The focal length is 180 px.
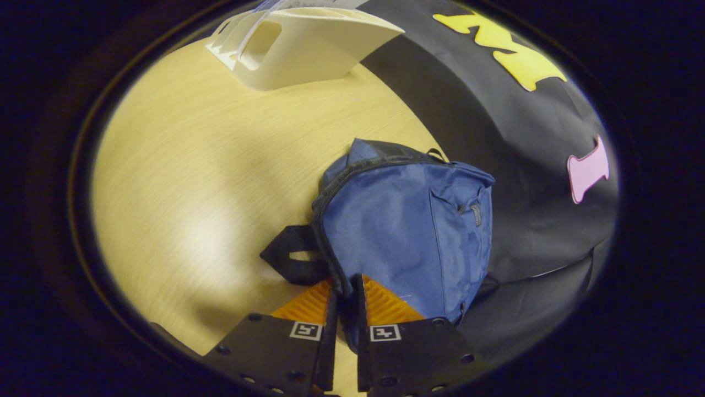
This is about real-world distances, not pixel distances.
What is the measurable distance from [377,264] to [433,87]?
473mm

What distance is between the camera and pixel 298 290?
0.134 meters

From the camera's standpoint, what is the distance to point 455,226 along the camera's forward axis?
0.751 feet

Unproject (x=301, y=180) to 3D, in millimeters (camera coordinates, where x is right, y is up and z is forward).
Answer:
(-54, 26, 170)

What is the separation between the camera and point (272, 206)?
14.7 cm

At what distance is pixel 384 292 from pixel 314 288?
0.161 feet

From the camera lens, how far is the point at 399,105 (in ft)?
1.197

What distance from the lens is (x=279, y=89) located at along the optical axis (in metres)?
0.180

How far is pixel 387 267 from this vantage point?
0.509 ft

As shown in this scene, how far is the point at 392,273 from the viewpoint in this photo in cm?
15.5

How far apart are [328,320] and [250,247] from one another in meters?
0.097

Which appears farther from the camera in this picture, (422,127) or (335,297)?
(422,127)

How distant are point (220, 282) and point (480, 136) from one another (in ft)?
1.878

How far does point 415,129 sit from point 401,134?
0.087m

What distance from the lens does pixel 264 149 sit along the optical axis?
15.6cm

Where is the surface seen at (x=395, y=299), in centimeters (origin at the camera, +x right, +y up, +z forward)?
(2.7, -7.0, 9.5)

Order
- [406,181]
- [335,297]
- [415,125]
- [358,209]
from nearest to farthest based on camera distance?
1. [335,297]
2. [358,209]
3. [406,181]
4. [415,125]

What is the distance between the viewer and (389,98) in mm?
343

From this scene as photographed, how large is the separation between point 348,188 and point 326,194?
24 millimetres

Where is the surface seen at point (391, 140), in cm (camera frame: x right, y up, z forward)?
(6.5, 12.4, 28.5)

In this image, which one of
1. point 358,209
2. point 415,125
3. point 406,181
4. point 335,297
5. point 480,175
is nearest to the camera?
point 335,297
